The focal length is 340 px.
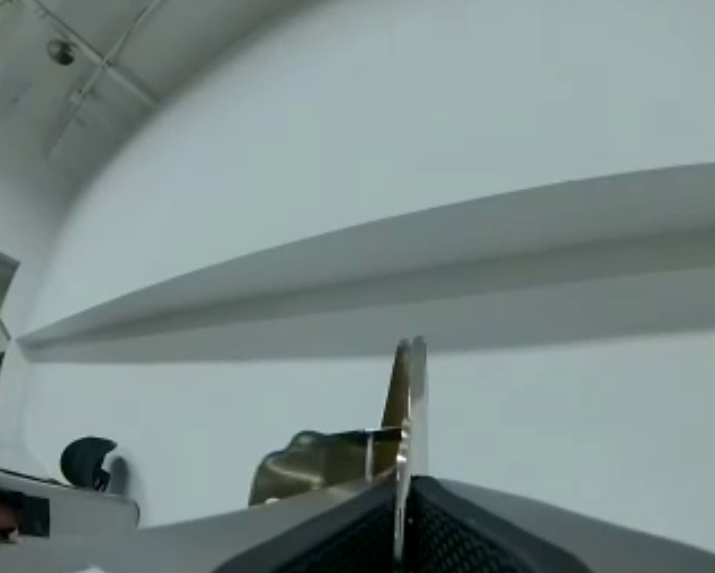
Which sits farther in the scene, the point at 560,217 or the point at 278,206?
the point at 278,206

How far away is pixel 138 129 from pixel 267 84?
1.68 metres

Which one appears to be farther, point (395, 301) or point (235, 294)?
point (235, 294)

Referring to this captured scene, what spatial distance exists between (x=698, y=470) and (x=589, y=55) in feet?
2.12

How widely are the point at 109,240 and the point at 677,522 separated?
179.9 cm

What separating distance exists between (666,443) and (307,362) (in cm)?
61.5

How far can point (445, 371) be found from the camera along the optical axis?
1.674 ft

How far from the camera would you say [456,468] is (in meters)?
0.44

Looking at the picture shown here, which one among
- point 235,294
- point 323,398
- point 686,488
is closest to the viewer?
point 686,488

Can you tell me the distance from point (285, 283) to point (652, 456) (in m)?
0.71

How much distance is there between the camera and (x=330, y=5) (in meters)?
1.17

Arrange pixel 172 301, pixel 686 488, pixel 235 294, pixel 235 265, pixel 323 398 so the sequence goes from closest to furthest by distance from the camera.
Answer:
pixel 686 488
pixel 323 398
pixel 235 265
pixel 235 294
pixel 172 301

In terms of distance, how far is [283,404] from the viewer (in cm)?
65.9

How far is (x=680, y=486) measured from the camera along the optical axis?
0.27 meters

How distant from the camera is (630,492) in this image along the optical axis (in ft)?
0.99

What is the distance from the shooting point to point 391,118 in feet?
1.92

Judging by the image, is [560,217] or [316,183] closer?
[560,217]

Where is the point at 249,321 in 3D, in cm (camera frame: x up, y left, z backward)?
(-8.2, 26.2, -82.0)

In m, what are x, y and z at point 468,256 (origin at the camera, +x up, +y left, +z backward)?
(0.053, -0.183, -0.546)

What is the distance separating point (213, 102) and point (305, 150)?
881 mm

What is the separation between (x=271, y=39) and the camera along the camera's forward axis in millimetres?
1322

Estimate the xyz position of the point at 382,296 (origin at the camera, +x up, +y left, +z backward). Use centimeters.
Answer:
(-1.9, -4.6, -63.6)

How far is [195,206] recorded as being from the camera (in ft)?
2.86
